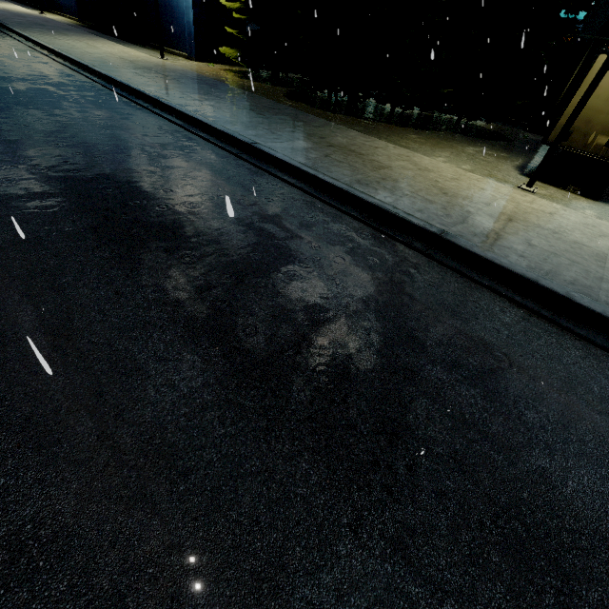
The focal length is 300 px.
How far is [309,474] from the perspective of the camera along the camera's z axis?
7.86ft

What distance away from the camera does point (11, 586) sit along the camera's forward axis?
1.71 metres

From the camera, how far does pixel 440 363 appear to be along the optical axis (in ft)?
11.5

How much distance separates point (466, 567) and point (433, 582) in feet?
0.93

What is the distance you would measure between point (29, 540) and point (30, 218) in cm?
431

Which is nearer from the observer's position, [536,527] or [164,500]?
[164,500]

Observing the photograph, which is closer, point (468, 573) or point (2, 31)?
point (468, 573)

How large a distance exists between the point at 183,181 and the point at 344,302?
4.40 meters

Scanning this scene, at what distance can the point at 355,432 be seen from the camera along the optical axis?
2717mm

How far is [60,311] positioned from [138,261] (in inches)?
43.9

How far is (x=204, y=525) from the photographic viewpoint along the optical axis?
2.05 m

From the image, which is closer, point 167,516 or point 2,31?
point 167,516

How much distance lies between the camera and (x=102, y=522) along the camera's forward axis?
77.8 inches

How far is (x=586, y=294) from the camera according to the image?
15.6ft

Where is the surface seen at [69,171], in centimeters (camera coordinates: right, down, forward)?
(-437, -247, 568)

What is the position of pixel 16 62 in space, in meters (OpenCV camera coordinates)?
(-11.48, -9.66, 12.15)

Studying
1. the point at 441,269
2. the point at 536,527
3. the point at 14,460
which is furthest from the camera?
the point at 441,269

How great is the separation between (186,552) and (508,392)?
132 inches

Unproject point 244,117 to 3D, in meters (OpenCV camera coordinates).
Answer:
(-2.00, -6.19, 10.09)

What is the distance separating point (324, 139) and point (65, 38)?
65.4 feet

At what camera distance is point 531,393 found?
339 cm

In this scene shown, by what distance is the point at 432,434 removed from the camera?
111 inches

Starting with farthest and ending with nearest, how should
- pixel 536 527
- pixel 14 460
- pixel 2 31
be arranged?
pixel 2 31 > pixel 536 527 > pixel 14 460
